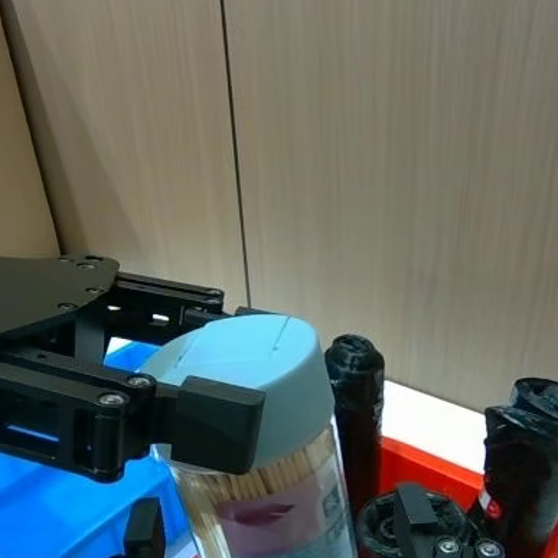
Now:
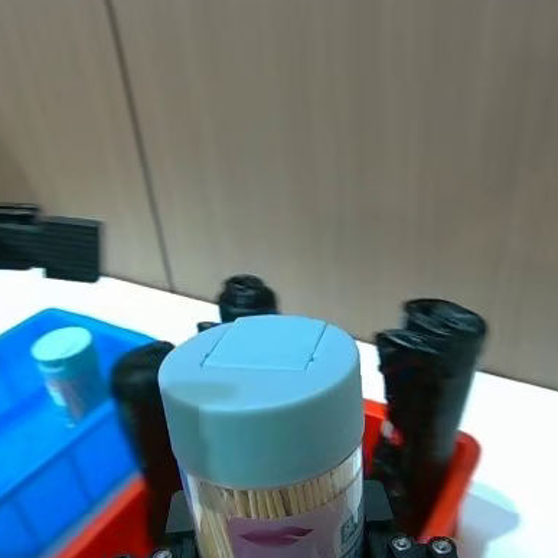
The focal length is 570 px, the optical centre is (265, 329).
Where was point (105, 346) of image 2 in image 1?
hidden
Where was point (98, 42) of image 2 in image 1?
[213, 97]
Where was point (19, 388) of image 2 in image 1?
hidden
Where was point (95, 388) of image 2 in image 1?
hidden
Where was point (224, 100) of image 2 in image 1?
[329, 159]
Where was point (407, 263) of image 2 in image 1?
[499, 330]
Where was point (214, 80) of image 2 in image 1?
[322, 140]
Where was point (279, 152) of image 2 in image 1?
[379, 212]
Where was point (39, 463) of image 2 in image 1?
[138, 495]
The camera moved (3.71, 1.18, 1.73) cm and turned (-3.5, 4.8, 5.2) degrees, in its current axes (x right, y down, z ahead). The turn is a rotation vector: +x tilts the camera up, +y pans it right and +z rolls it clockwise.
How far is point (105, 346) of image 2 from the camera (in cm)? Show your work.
Same point in image 1: hidden, so can't triangulate
Estimated depth ≈ 50.1 cm
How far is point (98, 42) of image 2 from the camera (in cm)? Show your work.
Same point in image 1: (213, 97)
Lens distortion: small
Corrected for the turn = (213, 97) rotated by (3.5, -4.8, -5.2) degrees = (139, 60)
Disparity in x = 139 - 98 = 41 px
Pixels from centre = 139 - 265 = -126 px
Depth = (focal length · move right - pixels from centre · move ahead) / disparity = (570 · 3.71 - (-126) · 1.73) / 41 = (2114.7 - (-217.98)) / 41 = 2332.68 / 41 = 56.9 cm
